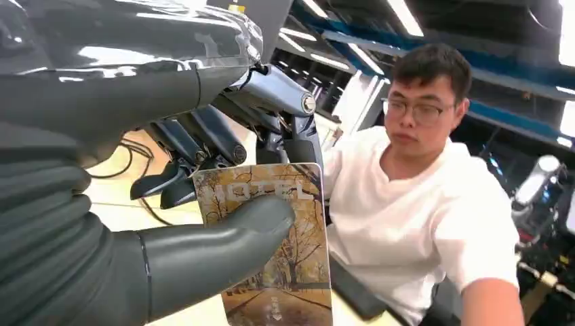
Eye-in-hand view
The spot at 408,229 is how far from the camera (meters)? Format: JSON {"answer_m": 0.575}
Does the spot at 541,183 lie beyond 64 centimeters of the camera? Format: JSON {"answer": true}
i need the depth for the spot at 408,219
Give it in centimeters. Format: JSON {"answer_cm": 58.1}
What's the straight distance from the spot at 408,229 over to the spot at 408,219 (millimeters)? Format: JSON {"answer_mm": 20}
